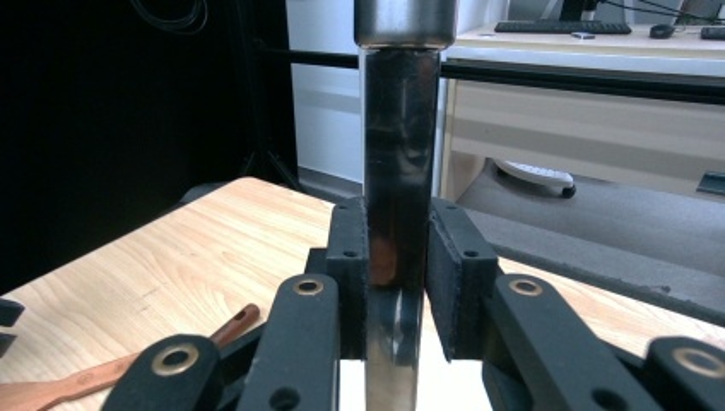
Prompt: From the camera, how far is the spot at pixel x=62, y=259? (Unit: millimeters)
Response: around 1306 mm

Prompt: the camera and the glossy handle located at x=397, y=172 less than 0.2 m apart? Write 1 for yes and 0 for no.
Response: 1

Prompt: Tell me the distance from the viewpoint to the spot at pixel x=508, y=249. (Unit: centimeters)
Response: around 142.4 cm

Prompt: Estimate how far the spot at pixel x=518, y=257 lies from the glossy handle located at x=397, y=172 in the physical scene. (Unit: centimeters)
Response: around 142.4 cm

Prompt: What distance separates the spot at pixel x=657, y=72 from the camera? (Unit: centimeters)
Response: around 99.4 cm

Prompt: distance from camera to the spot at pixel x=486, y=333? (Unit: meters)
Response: around 0.076 m

